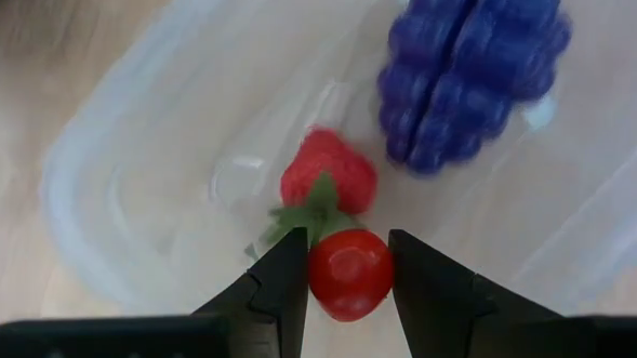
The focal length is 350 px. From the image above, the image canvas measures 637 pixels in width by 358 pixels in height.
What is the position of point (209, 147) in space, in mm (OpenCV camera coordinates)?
(-44, -13, 141)

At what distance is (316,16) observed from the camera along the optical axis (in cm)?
13.7

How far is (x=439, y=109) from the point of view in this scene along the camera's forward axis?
0.098 metres

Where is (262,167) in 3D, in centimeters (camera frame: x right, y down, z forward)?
(-2.2, -0.5, 14.0)

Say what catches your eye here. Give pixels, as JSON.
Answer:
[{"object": "clear tupperware", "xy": [92, 206]}]

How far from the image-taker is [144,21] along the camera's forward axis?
0.466 ft

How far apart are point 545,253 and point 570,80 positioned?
6.7 centimetres

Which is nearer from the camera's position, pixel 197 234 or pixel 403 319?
pixel 403 319

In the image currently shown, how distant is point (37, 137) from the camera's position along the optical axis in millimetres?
145

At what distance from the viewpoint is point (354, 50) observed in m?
0.136

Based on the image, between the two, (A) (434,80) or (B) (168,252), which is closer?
(A) (434,80)

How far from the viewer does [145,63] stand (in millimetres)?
142

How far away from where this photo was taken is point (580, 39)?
0.131 m

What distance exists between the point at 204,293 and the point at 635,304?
169mm

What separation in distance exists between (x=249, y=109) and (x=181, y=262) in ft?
0.223

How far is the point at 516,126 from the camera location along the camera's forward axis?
133 millimetres

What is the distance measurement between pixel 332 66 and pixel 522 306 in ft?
0.347

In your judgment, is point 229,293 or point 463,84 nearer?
point 229,293
